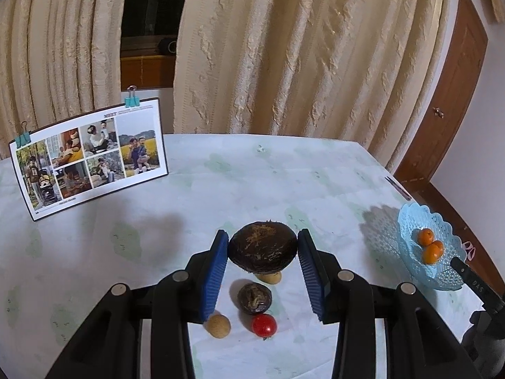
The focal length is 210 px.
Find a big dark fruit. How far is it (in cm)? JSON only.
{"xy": [262, 247], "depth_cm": 11.1}
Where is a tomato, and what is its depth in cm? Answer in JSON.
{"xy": [264, 325], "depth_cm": 18.8}
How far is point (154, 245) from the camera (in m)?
0.256
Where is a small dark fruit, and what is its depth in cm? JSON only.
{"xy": [255, 298], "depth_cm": 21.1}
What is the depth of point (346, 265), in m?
0.295
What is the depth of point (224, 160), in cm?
43.9
